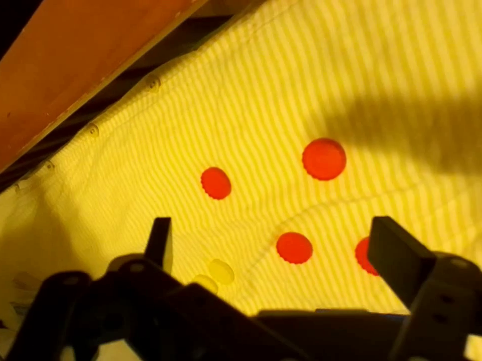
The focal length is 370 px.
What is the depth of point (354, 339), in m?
0.09
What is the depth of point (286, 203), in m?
0.31
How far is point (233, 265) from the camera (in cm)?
38.6
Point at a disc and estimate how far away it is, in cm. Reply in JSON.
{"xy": [294, 248], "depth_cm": 33.0}
